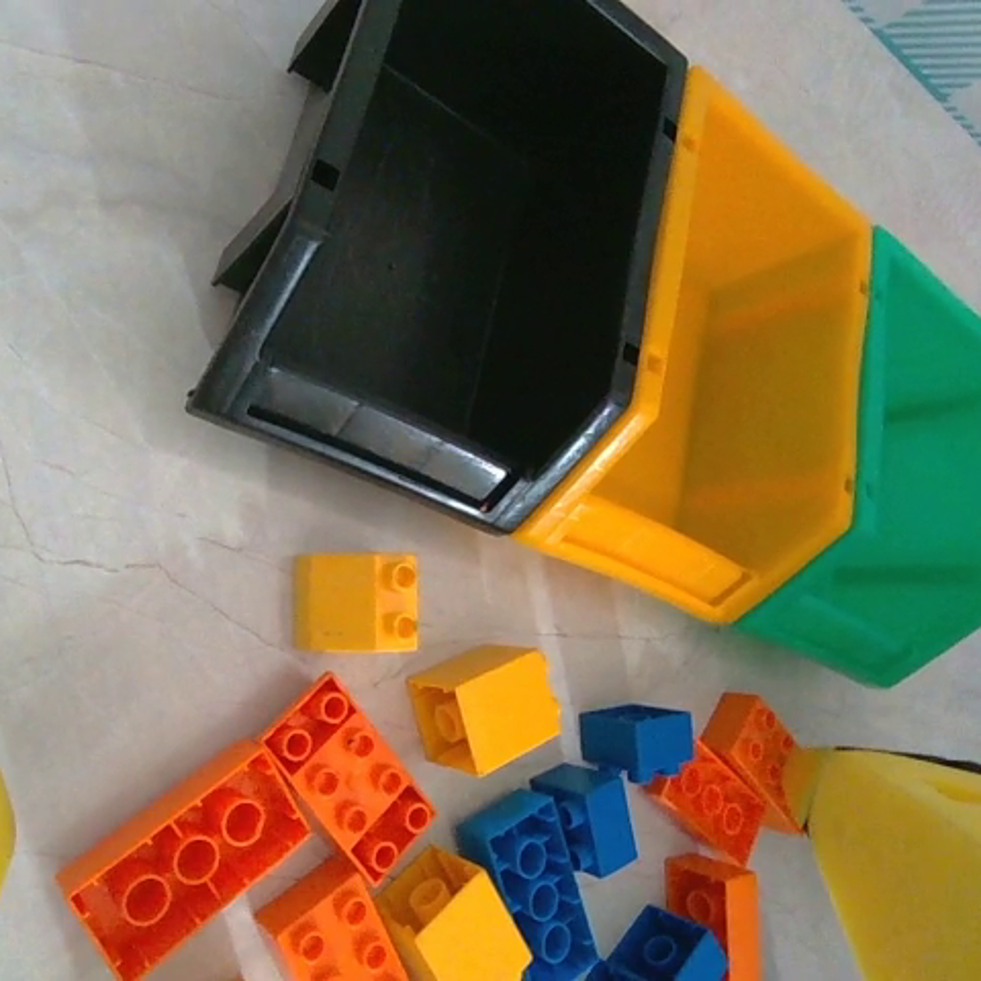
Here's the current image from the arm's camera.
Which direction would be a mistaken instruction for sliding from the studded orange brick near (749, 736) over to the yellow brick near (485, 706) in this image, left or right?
right

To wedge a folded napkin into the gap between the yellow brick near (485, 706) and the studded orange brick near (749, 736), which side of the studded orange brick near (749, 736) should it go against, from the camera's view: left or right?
left

